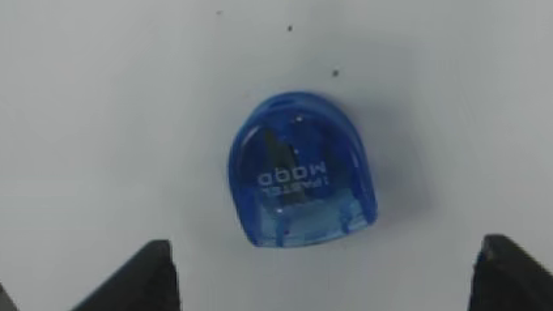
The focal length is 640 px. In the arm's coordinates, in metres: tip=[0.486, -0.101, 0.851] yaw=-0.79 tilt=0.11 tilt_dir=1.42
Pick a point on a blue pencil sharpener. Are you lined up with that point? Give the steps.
Blue pencil sharpener: at (301, 170)
Going straight down, the gripper lands at: (330, 162)
Gap right in the image ≈ -0.008 m
Gap up in the image ≈ -0.002 m
Image right, in the arm's axes = (cos(yaw), sin(yaw)) = (cos(-0.79), sin(-0.79)) = (0.704, -0.710)
Image up, in the arm's axes = (-sin(yaw), cos(yaw)) = (0.710, 0.704)
Move = gap right · image right + gap up · image up = -0.008 · (0.704, -0.710) + (-0.002) · (0.710, 0.704) = (-0.007, 0.004) m
Target = tip + move = (0.486, -0.101) + (-0.007, 0.004) = (0.479, -0.097) m
Distance to move = √((-0.007)² + 0.004²) = 0.008 m
Lined up (within 0.02 m)? 0.008 < 0.02, so yes
